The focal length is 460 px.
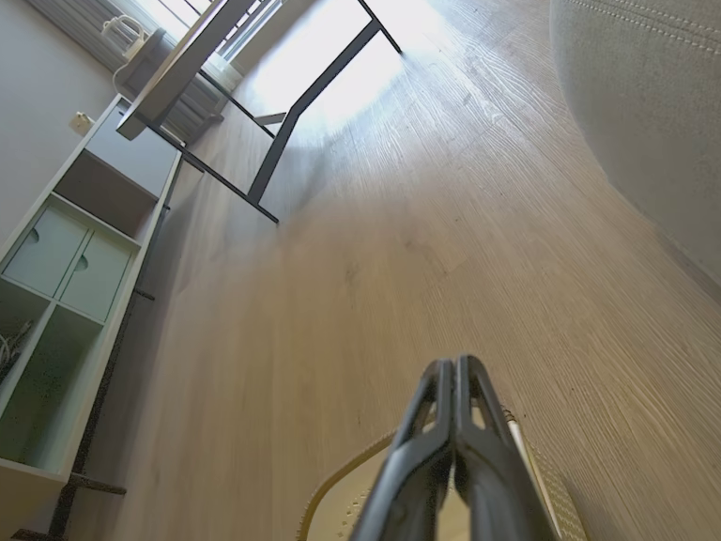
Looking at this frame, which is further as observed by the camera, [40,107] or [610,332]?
[40,107]

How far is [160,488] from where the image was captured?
119.4cm

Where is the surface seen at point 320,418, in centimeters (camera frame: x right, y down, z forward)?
(-7.0, 27.1, 86.6)

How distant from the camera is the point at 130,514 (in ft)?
4.07

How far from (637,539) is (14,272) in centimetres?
169.1

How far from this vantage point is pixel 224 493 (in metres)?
0.97

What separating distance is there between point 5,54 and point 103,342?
78.10 inches

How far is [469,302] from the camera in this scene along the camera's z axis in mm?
735

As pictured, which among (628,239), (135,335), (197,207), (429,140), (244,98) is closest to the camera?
(628,239)

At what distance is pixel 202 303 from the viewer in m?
1.67

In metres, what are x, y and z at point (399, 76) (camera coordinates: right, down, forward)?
(0.127, -0.610, 1.486)

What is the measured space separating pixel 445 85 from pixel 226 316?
0.90 metres

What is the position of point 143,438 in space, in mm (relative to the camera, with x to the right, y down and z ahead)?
(-609, 480, 1427)

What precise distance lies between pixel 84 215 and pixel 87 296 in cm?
34.2

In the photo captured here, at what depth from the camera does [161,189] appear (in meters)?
2.24

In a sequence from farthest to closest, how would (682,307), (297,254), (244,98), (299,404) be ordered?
(244,98) → (297,254) → (299,404) → (682,307)

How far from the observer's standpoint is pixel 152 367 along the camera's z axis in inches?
66.48

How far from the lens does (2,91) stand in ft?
8.14

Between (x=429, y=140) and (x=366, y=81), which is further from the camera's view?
(x=366, y=81)

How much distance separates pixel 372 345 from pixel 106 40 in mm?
3107

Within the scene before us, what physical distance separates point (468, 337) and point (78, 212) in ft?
5.28

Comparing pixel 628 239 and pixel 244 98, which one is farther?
pixel 244 98

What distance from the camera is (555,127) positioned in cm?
81.1
